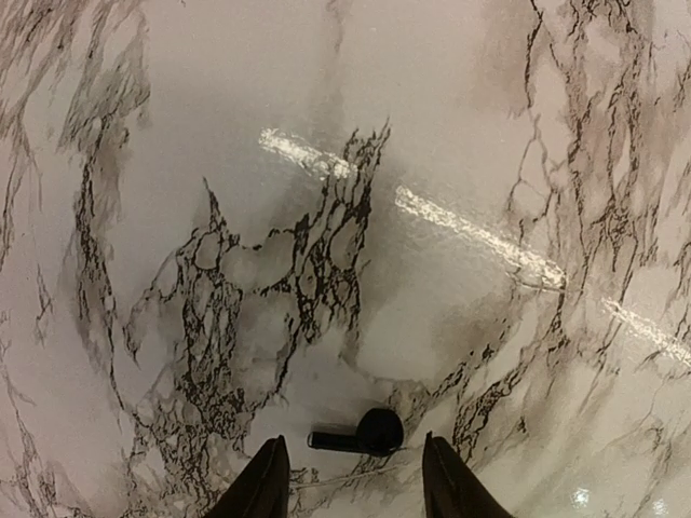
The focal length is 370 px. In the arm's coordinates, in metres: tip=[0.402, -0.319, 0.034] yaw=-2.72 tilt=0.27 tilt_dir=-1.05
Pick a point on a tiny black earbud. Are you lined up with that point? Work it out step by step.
Tiny black earbud: pixel (378, 437)
Spot straight below the gripper: (357, 417)
Gap right in the image ≈ 0.007 m
Gap up in the image ≈ -0.006 m
Image right, in the arm's axes = (cos(yaw), sin(yaw)) = (cos(-2.72), sin(-2.72)) = (-0.912, -0.409)
Image up, in the arm's axes = (-sin(yaw), cos(yaw)) = (0.409, -0.912)
Move = gap right × image right + gap up × image up = 0.007 × (-0.912, -0.409) + (-0.006) × (0.409, -0.912) = (-0.009, 0.003) m
Target = tip + move = (0.402, -0.319) + (-0.009, 0.003) = (0.393, -0.316) m
Distance to move = √((-0.009)² + 0.003²) = 0.009 m
Lined up (within 0.02 m)? 0.009 < 0.02, so yes
